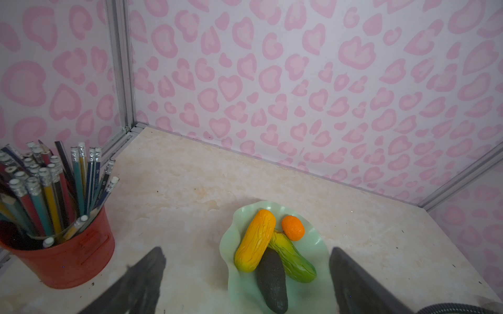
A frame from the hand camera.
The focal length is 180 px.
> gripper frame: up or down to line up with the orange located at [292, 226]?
For pointing at the orange located at [292, 226], the required vertical shift in the gripper's frame is down.
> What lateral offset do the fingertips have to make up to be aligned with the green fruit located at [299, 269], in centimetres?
10.6 centimetres to the right or so.
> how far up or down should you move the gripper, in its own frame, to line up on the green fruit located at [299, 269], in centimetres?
Shift 24.4 centimetres down.
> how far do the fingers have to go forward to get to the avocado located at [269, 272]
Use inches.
5.1 inches more.
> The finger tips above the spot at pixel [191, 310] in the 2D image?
Yes.
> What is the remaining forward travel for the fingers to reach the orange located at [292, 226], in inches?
Something like 8.0 inches.
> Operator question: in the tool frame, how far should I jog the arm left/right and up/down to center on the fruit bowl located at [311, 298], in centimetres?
It's 12.2 centimetres to the right and 26.7 centimetres down.
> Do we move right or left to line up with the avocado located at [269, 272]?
Pretty sure it's right.
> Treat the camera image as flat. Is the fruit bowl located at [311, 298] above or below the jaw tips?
In the camera image, the fruit bowl located at [311, 298] is below the jaw tips.
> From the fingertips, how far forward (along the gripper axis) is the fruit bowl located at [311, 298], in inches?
The fruit bowl located at [311, 298]: 4.4 inches.
